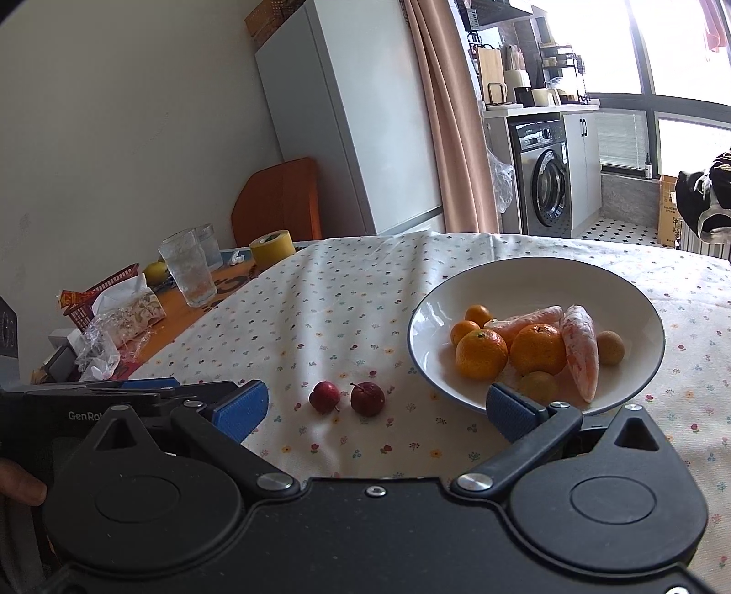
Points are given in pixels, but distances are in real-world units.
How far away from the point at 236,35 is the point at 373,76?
0.728 metres

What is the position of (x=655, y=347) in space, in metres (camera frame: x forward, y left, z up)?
(0.176, -0.195, -0.032)

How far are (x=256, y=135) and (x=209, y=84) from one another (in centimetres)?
32.2

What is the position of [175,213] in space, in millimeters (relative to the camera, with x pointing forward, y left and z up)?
(1143, 790, 346)

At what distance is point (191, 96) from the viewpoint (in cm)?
103.6

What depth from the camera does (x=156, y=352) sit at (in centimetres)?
42.0

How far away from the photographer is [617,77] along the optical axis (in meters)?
1.630

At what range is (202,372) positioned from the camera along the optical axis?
344 millimetres

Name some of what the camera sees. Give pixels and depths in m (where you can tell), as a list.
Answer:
- tissue pack [133, 310]: 0.483 m
- white bowl [525, 278]: 0.312 m
- yellow tape roll [272, 247]: 0.583 m
- red basket [108, 284]

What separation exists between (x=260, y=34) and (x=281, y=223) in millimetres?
827

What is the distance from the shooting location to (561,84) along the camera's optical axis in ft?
6.387

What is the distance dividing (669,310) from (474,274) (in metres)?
0.210

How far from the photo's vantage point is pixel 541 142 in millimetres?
1502

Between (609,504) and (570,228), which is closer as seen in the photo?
(609,504)

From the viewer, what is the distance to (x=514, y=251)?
0.427 m

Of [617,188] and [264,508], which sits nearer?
[264,508]

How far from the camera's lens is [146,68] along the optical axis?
0.871 metres

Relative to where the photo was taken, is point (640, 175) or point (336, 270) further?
point (640, 175)
